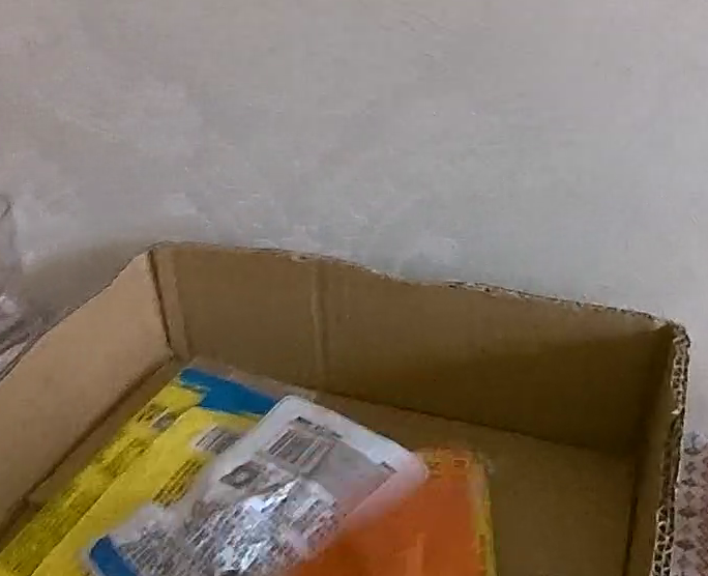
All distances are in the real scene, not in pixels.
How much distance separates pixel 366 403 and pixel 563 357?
9.9cm

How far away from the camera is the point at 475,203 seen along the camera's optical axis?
12.97 inches

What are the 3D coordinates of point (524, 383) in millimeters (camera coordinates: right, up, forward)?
(74, -41, 329)

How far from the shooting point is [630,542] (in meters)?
0.267

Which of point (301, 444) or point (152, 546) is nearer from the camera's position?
point (152, 546)

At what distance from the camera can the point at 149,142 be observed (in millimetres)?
375

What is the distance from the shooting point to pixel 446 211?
0.336m

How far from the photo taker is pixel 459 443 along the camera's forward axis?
33.9cm

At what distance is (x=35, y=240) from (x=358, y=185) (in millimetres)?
209

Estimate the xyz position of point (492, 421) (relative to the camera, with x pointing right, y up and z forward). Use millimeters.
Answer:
(63, -60, 344)

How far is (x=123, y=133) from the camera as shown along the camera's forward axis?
0.378 m

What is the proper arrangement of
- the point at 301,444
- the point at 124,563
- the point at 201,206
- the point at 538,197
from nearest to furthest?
the point at 124,563
the point at 301,444
the point at 538,197
the point at 201,206

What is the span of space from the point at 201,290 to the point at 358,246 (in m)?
0.080

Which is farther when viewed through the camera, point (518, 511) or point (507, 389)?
point (507, 389)

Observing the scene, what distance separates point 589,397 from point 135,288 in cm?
21.7

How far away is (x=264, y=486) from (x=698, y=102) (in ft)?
0.729

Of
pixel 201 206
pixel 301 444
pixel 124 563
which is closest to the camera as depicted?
pixel 124 563

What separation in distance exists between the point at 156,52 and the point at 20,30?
9.0cm

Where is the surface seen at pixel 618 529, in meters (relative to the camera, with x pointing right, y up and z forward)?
(0.107, -0.095, 0.286)

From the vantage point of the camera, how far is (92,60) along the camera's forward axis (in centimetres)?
36.3

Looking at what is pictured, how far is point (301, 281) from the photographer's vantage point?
349mm

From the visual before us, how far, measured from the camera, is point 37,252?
43.6 cm
